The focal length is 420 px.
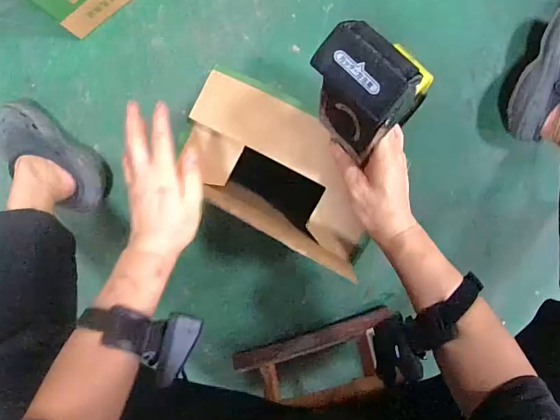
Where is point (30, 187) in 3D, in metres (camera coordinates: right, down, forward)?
(-0.362, -0.031, 0.538)

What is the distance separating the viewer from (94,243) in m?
0.672

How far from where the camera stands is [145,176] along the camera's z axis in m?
0.363

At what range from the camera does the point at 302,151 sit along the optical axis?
0.420m

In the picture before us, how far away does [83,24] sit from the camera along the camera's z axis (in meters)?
0.596

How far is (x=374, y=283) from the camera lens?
654 millimetres

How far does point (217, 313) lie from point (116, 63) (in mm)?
454

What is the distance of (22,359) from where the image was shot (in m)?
0.342

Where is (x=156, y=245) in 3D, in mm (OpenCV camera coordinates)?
(-106, 32, 353)

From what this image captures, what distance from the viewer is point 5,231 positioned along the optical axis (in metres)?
0.485

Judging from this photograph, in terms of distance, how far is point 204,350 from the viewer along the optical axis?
0.691 m

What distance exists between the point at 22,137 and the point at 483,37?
0.773 meters

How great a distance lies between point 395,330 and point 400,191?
0.430 feet

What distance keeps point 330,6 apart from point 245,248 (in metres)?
0.408

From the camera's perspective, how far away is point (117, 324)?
31.7 centimetres

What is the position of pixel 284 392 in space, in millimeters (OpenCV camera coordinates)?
(24, 302, 662)

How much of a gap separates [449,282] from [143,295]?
271mm
